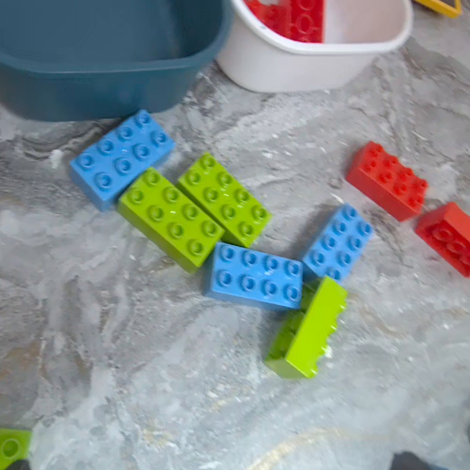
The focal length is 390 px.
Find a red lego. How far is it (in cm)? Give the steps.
Location: (379, 177)
Opposite edges: (355, 156), (421, 207)
Span in the image = sqrt((421 - 355)^2 + (207 - 156)^2) = 83 px
True span ≈ 6.7 cm
Distance = focal length * true span / span in the image = 390 * 6.7 / 83 = 31.5 cm
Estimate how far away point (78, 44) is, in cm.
27.8
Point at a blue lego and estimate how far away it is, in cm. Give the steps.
Location: (136, 145)
Opposite edges: (84, 192), (158, 124)
Span in the image = sqrt((158 - 84)^2 + (192 - 124)^2) = 100 px
True span ≈ 6.7 cm
Distance = focal length * true span / span in the image = 390 * 6.7 / 100 = 26.1 cm
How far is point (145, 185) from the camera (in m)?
0.25
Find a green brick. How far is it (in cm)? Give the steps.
Location: (155, 206)
Opposite edges: (131, 185), (209, 253)
Span in the image = sqrt((209 - 131)^2 + (253 - 185)^2) = 103 px
True span ≈ 6.3 cm
Distance = focal length * true span / span in the image = 390 * 6.3 / 103 = 23.9 cm
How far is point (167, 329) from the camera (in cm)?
25.0
